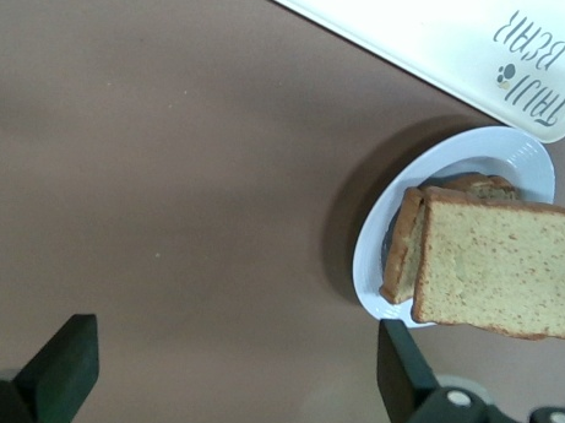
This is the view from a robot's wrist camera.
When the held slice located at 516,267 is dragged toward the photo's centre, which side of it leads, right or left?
Left
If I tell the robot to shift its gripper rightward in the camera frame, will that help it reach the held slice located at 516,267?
Yes
